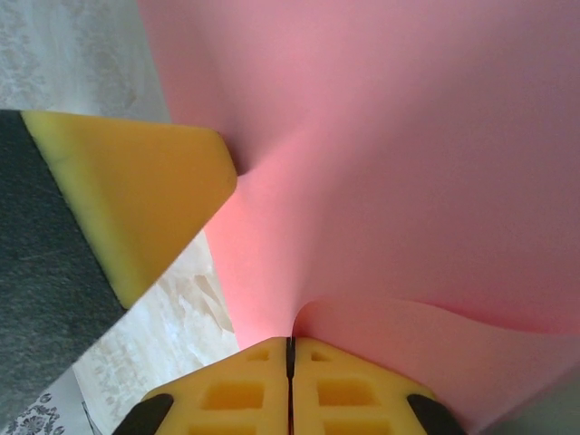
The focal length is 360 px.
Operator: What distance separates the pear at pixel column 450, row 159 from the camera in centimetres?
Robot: Not in this picture
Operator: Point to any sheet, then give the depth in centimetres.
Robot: column 408, row 163, 5.8 centimetres
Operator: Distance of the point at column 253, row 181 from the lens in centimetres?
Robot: 8.8
